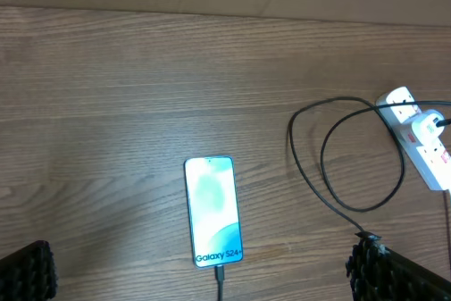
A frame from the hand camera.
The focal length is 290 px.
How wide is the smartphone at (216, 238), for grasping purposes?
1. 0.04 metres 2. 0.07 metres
2
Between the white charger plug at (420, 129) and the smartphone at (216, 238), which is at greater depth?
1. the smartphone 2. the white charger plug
2
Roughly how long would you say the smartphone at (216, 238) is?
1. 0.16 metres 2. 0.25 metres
1
